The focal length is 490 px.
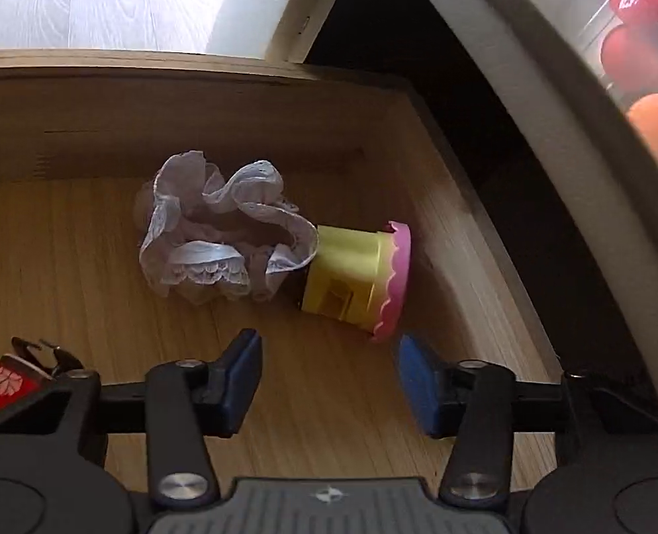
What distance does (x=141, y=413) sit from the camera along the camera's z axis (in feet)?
0.285

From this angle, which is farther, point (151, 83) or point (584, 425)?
point (151, 83)

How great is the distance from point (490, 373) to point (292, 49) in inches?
6.41

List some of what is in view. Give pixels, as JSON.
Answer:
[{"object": "yellow cup", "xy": [356, 274]}]

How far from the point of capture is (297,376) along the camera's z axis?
0.650 feet

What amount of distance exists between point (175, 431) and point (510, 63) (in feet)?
0.338

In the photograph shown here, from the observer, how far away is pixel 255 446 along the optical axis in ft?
0.579

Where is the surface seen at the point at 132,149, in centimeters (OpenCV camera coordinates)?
(-8.3, -4.8, 19.0)

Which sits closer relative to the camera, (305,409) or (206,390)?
(206,390)

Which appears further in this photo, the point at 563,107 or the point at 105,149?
the point at 105,149

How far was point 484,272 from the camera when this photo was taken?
202 mm

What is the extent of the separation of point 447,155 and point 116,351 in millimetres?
163

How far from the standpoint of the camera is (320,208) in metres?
0.241

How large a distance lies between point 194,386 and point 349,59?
16.3 cm

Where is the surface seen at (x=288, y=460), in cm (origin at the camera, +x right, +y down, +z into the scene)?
(-1.6, 7.5, 17.9)

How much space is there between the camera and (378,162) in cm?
24.2

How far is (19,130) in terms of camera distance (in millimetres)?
160

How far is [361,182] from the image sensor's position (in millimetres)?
253
